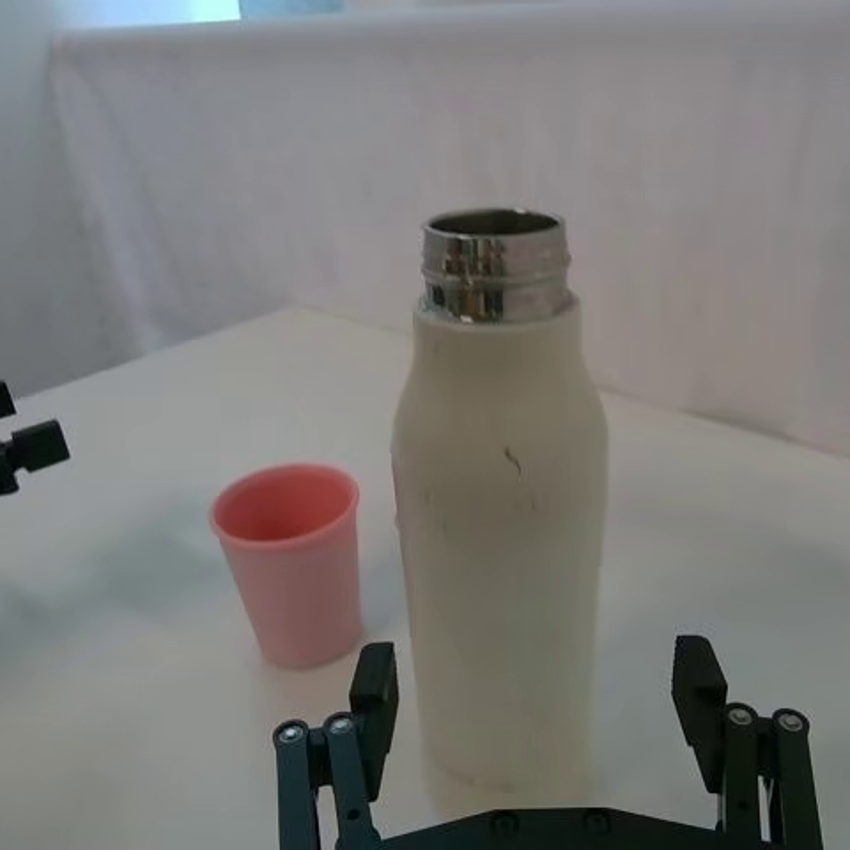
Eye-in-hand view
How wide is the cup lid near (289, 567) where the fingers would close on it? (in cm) Around 5.7 cm, I'd say.
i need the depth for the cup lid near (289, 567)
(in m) It's 0.302 m away.
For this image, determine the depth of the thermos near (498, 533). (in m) 0.200 m or so.
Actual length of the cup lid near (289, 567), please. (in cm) About 9.9 cm, I think.
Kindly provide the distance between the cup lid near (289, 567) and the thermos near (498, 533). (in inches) Straight line: 5.5 in.
